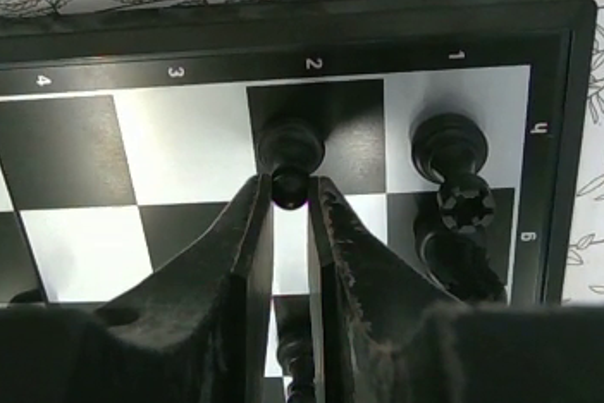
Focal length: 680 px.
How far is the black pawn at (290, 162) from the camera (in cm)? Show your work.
Actual size ≈ 2.1 cm
Opposite edges: (290, 119), (290, 209)
Size in pixels = 209 − 119 = 90 px
Depth = focal length × actual size ÷ size in pixels = 680 × 2.1 ÷ 90 = 15.9 cm
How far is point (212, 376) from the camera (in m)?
0.06
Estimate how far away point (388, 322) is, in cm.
7.3
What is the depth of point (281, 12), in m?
0.15
